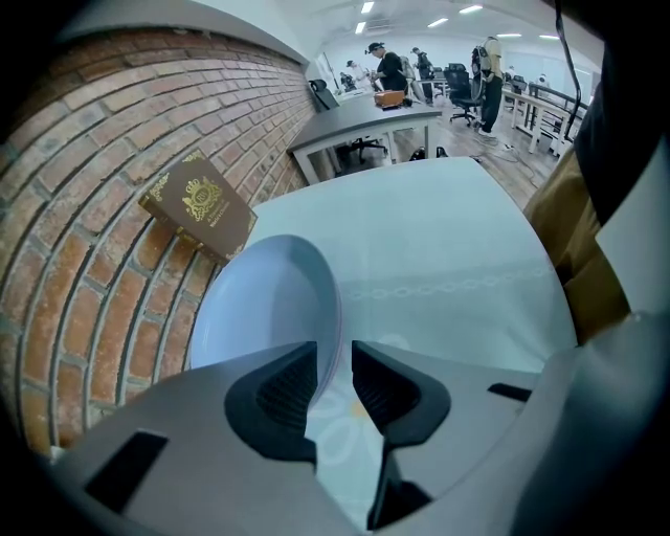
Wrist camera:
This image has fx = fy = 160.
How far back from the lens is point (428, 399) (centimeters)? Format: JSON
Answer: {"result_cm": 4.1}
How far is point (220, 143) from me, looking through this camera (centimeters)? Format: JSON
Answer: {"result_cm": 36.1}
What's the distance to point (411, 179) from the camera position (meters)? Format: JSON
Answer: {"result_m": 0.279}
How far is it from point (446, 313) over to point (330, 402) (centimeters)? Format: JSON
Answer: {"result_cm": 16.3}
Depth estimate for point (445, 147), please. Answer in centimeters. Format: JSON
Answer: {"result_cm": 159.3}
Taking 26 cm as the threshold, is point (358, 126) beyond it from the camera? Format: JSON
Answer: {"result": true}
